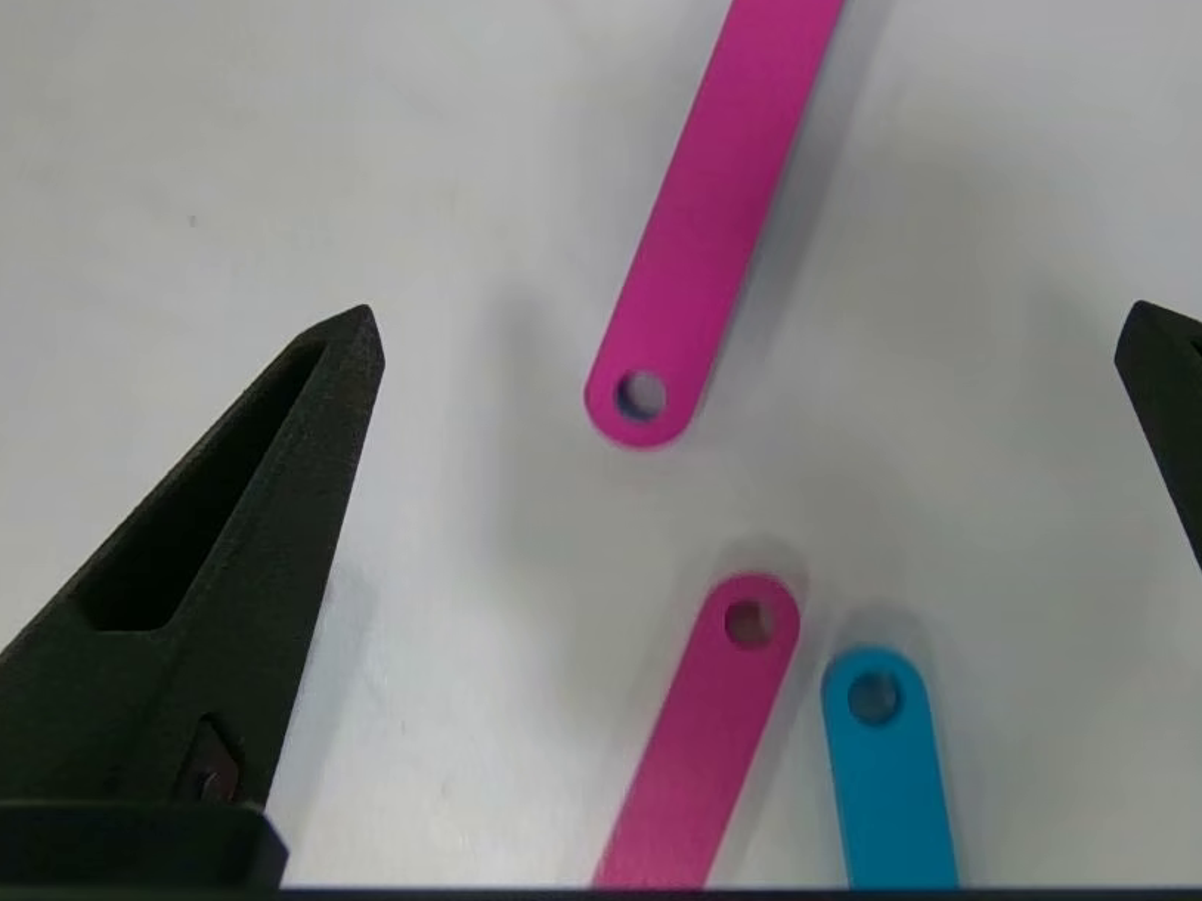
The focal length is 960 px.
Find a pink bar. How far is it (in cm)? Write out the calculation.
Position in the image: (666, 327)
Edge pixels: (687, 118), (787, 155)
Apparent span = sqrt((787 - 687)**2 + (155 - 118)**2) = 107 px
Physical span ~ 2.0 cm
Depth = focal length * physical span / apparent span = 960 * 2.0 / 107 = 17.9 cm
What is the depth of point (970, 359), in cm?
18.3
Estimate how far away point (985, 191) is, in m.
0.188
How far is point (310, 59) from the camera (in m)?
0.195
